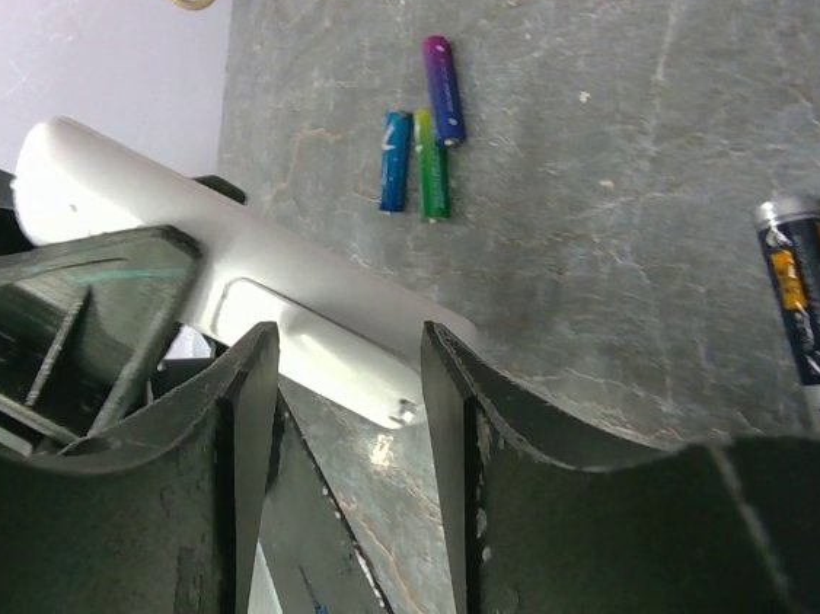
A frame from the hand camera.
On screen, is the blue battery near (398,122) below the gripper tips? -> No.
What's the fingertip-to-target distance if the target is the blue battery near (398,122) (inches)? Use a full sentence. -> The blue battery near (398,122) is located 5 inches from the end effector's fingertips.
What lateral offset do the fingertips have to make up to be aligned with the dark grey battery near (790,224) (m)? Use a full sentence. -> Centering the tool tip on the dark grey battery near (790,224) calls for a sideways translation of 0.08 meters right.
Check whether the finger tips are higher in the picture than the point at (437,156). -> No.
